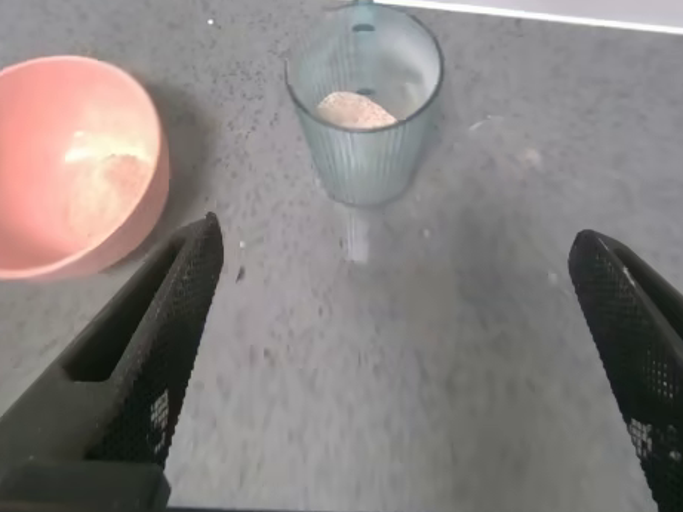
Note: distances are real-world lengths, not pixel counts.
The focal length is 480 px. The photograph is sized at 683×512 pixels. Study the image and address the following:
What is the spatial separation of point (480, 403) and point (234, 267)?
0.19 meters

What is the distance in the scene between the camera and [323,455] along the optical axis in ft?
0.96

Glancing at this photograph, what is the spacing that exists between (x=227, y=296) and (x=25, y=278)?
11.6 centimetres

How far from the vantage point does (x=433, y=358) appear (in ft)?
1.01

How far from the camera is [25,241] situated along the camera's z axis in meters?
0.32

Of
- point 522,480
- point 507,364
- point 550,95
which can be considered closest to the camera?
point 522,480

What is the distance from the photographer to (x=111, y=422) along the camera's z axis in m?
0.07

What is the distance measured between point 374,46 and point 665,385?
0.26 metres

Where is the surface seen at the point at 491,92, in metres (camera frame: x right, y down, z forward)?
(0.117, -0.128, 0.374)

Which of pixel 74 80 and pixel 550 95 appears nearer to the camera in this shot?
pixel 74 80

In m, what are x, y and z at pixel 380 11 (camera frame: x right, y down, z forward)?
(0.022, -0.137, 0.269)

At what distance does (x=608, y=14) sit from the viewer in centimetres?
38.2

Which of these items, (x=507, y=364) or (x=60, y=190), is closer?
(x=507, y=364)

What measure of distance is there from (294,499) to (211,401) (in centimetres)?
7.9

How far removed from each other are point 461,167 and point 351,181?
98 mm

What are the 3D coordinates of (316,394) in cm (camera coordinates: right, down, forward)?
(-1.6, 8.8, 30.4)

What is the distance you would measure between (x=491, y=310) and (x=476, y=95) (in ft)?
0.56

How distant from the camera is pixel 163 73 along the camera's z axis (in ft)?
1.30

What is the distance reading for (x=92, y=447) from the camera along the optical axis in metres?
0.07

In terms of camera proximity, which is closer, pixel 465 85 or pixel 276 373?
pixel 276 373

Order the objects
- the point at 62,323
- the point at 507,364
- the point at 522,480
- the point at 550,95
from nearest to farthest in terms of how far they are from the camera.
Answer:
the point at 522,480 < the point at 507,364 < the point at 62,323 < the point at 550,95

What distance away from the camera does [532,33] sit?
0.39 meters

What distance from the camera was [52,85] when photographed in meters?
0.32
